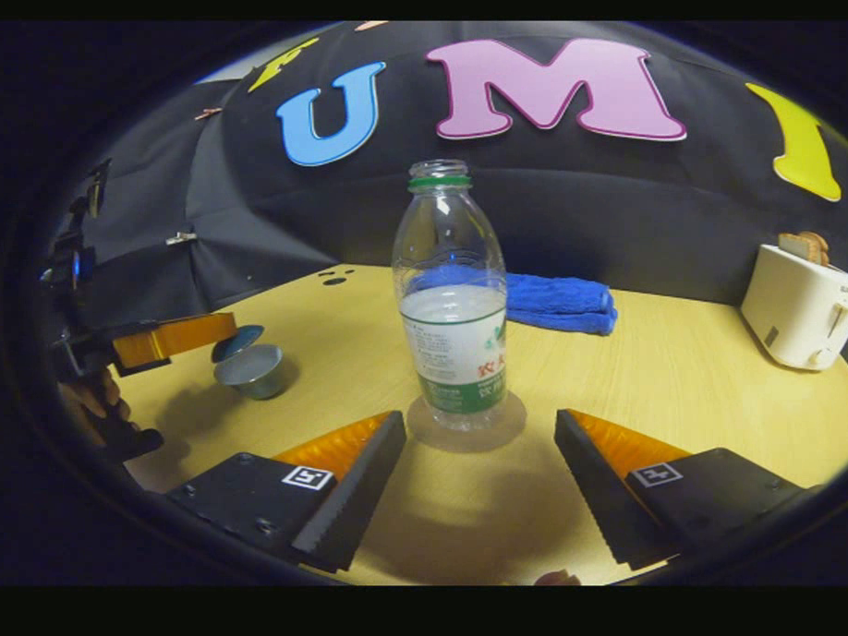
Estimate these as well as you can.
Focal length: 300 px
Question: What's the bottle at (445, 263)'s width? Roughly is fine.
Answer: around 7 cm

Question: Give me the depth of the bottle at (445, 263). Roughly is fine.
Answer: around 17 cm

